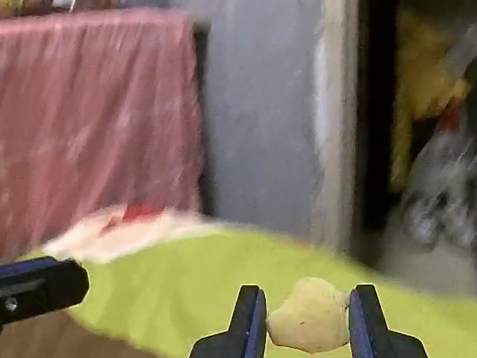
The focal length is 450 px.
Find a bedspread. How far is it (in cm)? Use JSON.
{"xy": [187, 279], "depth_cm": 36.8}
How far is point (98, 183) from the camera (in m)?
0.54
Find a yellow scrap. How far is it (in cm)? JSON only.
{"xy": [311, 315], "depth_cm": 11.9}
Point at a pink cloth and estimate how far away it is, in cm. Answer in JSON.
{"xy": [12, 118], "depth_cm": 40.5}
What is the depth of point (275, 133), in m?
0.80
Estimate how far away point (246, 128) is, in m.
0.81
